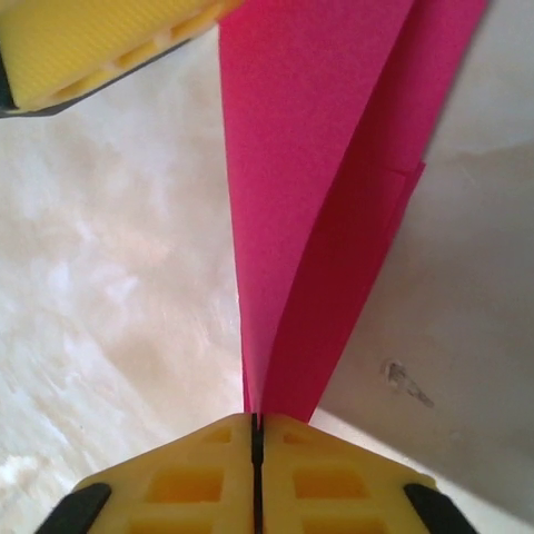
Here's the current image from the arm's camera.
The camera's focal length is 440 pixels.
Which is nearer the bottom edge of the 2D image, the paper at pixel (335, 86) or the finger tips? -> The finger tips.
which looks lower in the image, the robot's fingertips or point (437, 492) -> Point (437, 492).
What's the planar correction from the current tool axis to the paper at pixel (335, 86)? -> 1.3 centimeters to the right, 6.8 centimeters up.
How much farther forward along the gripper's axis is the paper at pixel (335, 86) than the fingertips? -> 1.6 centimeters.
